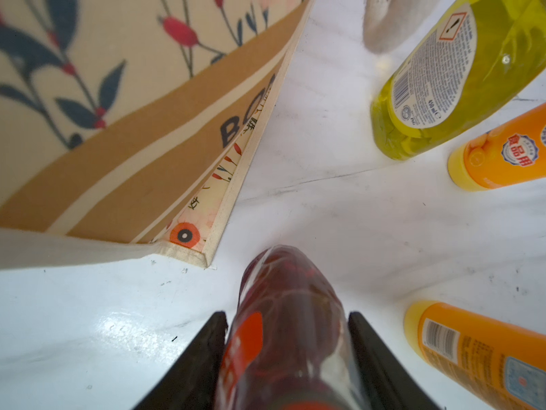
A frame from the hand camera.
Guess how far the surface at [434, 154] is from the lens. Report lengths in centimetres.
Approx. 25.9 cm.

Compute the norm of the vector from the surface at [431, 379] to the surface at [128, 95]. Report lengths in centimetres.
Approx. 31.4 cm.

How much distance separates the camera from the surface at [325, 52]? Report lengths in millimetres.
Approx. 271 mm.

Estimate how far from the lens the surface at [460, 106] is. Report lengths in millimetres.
Approx. 158 mm.

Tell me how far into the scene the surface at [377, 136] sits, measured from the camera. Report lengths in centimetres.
Approx. 25.1 cm.

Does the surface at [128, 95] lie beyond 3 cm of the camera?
Yep.

